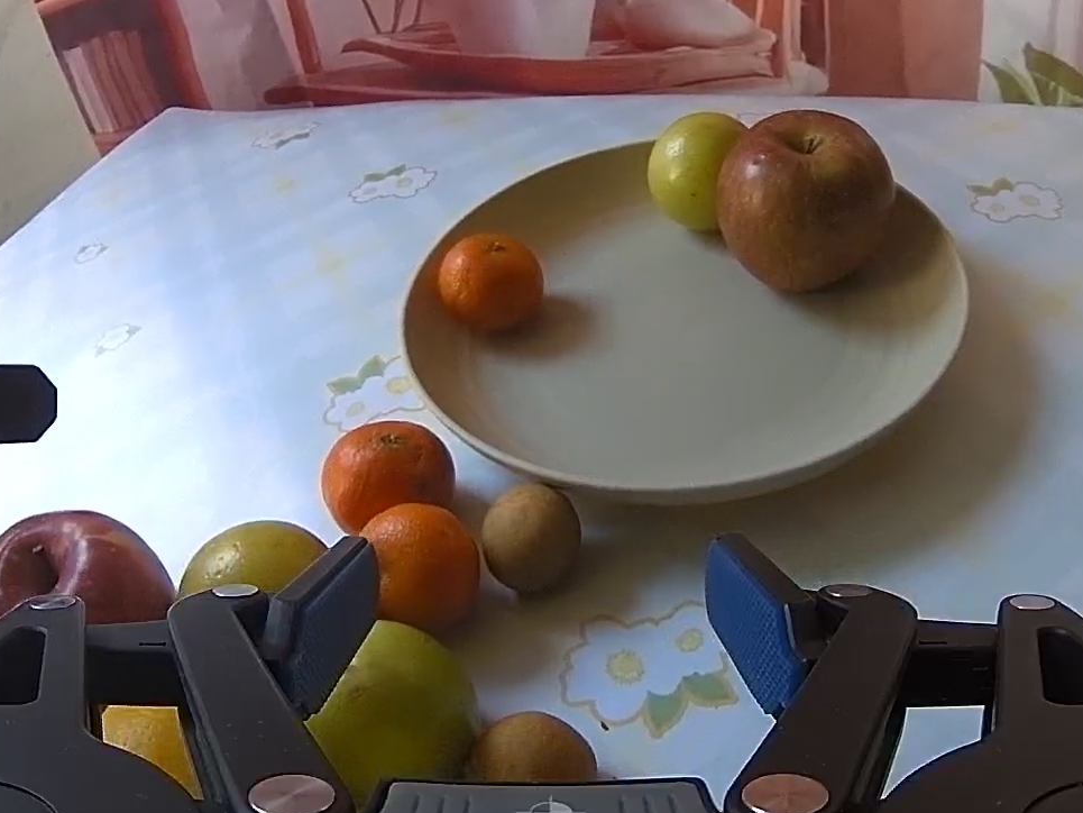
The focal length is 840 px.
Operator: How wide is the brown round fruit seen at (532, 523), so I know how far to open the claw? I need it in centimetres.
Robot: The width of the brown round fruit seen at (532, 523) is 2.7 cm.
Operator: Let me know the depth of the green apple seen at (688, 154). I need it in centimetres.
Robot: Seen from the camera, the green apple seen at (688, 154) lies at a depth of 31.5 cm.
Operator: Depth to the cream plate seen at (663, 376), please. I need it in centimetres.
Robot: The cream plate seen at (663, 376) has a depth from the camera of 28.0 cm.
